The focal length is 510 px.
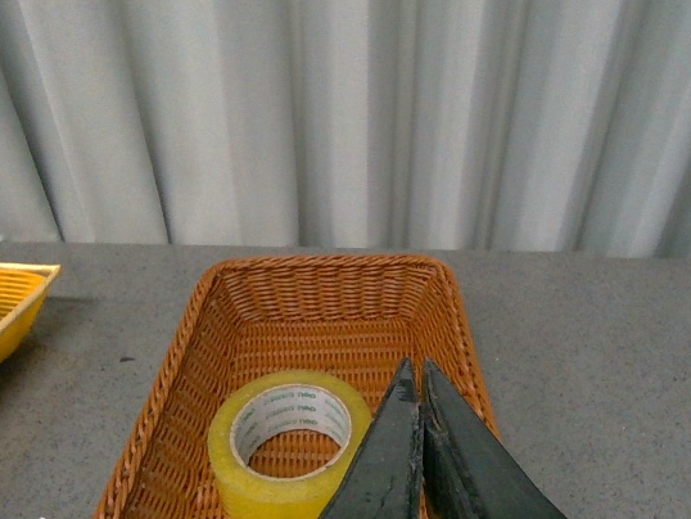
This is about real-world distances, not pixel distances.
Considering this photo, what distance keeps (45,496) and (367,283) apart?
316 millimetres

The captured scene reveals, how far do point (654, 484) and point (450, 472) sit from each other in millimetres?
399

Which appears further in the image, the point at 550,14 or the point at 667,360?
the point at 550,14

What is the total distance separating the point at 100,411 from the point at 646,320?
548 millimetres

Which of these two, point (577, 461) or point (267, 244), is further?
point (267, 244)

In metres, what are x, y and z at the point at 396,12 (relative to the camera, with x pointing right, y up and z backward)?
(0.054, 0.265, -0.543)

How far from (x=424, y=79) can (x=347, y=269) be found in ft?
0.797

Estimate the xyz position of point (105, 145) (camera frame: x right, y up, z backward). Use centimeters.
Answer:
(-27.6, 13.1, -59.4)

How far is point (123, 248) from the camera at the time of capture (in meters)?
0.674

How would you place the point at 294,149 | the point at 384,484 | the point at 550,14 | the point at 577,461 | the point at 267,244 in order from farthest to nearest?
the point at 267,244, the point at 294,149, the point at 550,14, the point at 577,461, the point at 384,484

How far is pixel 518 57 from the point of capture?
575mm

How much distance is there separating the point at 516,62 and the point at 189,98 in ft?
1.235

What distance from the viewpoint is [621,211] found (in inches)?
25.48

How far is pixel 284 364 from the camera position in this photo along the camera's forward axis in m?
0.467

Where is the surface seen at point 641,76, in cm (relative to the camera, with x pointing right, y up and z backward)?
(33.8, 20.9, -56.8)

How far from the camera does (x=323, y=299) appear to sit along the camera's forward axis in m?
0.521

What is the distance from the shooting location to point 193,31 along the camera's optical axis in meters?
0.534

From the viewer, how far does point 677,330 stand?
52.5 centimetres

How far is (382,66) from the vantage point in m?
0.560

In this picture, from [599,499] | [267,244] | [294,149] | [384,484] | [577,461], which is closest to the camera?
[384,484]

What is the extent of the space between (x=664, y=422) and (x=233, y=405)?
0.358m

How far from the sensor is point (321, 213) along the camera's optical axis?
2.214 feet

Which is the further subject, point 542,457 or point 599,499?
point 542,457
